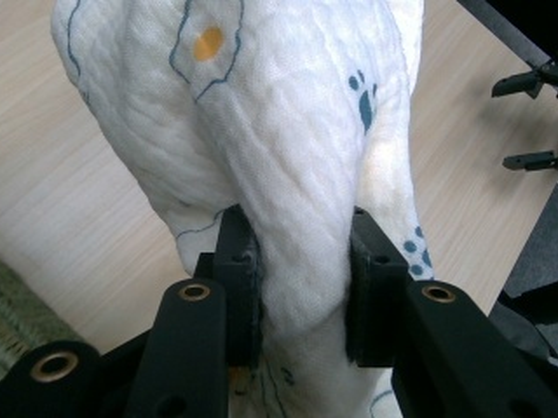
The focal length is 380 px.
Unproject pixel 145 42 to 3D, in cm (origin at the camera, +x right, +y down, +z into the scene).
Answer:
(-3.1, -3.8, 8.5)

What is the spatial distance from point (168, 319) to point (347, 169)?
48mm

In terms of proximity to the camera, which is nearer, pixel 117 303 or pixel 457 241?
pixel 117 303

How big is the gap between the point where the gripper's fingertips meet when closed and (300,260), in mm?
33

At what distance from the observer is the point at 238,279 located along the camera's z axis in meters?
0.077

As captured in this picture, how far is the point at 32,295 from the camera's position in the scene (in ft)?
0.834

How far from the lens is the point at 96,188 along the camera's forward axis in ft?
0.970

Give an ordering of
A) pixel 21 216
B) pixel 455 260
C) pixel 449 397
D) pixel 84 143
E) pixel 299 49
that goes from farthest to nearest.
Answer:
pixel 455 260
pixel 84 143
pixel 21 216
pixel 299 49
pixel 449 397

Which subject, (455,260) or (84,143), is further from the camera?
(455,260)

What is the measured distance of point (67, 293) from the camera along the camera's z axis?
0.886ft

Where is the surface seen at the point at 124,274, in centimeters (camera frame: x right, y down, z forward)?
(-11.9, 5.0, 28.5)

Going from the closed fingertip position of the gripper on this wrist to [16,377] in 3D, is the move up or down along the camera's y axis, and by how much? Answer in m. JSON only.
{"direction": "down", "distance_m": 0.017}

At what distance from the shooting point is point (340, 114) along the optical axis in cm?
8.1

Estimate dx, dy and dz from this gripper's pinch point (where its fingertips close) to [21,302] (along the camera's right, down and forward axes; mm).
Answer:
(-164, 51, 113)

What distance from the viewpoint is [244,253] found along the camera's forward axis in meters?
0.080

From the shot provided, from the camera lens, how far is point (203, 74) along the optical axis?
0.081m

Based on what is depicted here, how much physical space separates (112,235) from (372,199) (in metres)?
0.243

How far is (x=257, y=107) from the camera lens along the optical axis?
0.253 feet

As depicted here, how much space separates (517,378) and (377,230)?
4.2 cm

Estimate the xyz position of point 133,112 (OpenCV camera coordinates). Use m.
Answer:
(-0.036, -0.024, 0.092)

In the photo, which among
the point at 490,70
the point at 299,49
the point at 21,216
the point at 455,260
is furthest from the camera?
the point at 490,70

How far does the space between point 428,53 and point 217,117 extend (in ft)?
1.443

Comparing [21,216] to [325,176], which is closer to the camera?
[325,176]

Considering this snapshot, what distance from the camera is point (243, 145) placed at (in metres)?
0.080

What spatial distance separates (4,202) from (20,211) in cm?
1.3

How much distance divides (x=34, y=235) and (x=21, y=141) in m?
0.078

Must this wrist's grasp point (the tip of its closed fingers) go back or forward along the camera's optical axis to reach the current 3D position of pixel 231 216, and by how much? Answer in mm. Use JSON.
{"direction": "back", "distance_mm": 18}
